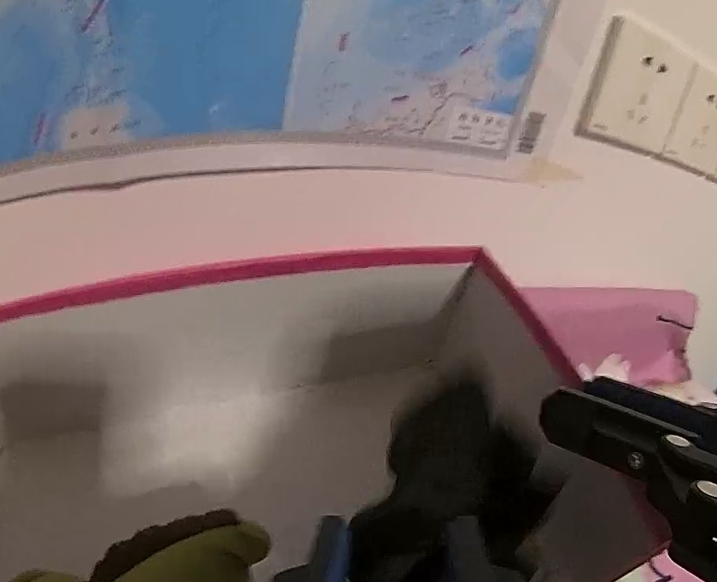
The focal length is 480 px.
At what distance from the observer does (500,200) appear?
294mm

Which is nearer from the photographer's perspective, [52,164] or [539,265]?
[52,164]

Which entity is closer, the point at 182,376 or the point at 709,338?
the point at 182,376

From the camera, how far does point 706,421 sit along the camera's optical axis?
11.8 cm

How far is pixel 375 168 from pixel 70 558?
0.821ft

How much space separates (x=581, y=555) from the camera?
16.5cm

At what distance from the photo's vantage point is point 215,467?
226 mm

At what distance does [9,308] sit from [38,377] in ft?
0.147

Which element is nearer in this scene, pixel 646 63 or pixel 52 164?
pixel 52 164

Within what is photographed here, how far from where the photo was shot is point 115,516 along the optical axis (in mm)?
195

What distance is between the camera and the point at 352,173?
0.831 ft

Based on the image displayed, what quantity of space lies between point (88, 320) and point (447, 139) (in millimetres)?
202

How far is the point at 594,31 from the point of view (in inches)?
9.17

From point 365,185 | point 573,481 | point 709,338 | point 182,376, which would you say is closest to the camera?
point 573,481

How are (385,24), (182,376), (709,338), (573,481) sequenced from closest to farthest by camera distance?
(573,481) → (385,24) → (182,376) → (709,338)

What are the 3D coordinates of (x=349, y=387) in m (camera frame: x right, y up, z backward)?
(-0.006, -0.056, -0.277)

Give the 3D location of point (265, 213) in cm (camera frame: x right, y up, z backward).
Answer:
(-4.9, 4.2, -25.0)

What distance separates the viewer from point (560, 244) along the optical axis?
13.15 inches

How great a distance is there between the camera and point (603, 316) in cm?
36.7

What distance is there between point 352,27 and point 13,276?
20.6 centimetres

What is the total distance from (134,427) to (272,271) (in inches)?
4.63

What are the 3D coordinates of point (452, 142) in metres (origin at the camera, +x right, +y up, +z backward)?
(0.050, 0.085, -0.259)

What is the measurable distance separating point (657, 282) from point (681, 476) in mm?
377
